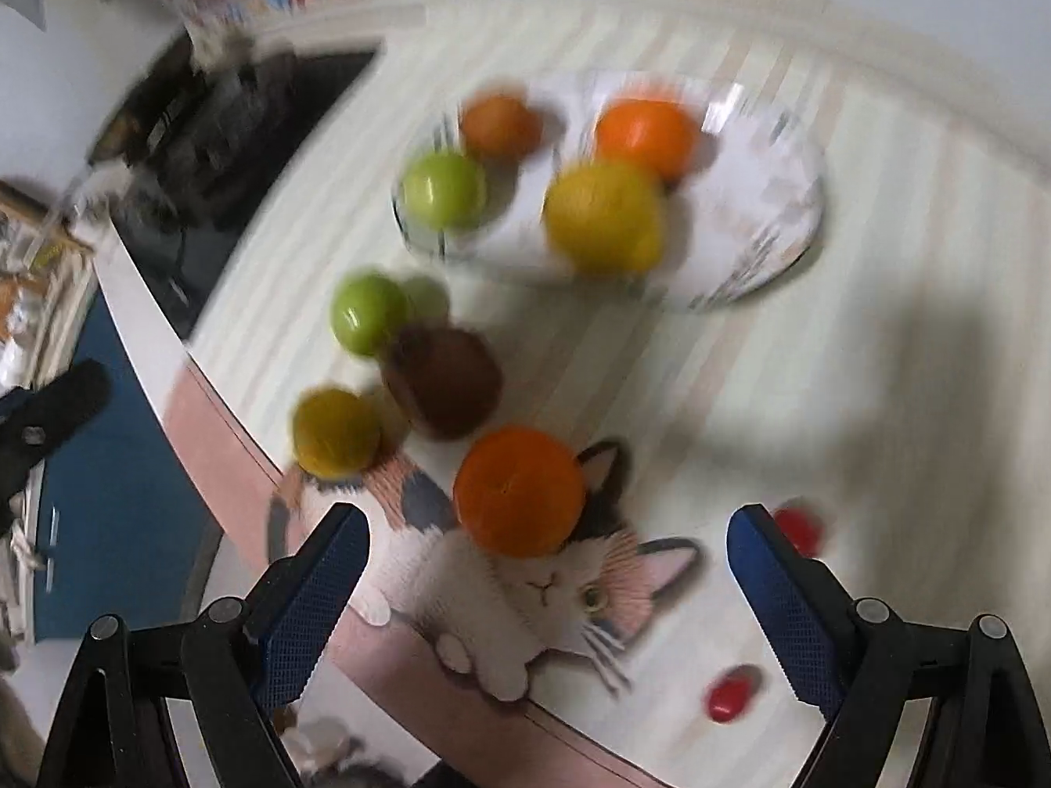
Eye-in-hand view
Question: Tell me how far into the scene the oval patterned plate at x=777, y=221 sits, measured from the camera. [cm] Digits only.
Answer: 22.9

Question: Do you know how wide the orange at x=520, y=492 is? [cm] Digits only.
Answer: 5.8

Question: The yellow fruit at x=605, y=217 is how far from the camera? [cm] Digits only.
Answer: 21.1

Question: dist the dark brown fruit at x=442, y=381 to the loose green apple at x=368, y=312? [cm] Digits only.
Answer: 7.4

